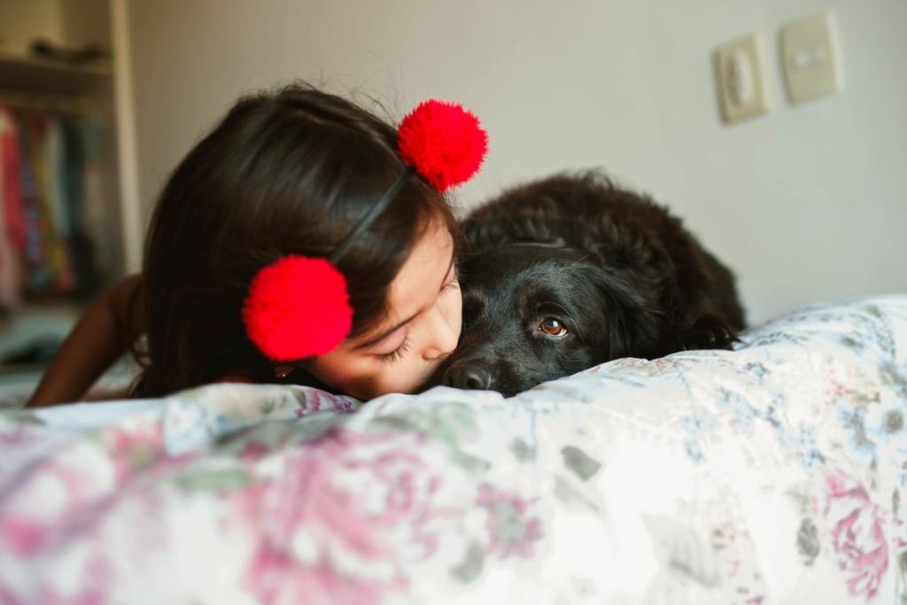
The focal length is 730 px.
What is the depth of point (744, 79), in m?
1.57
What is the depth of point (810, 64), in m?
1.46
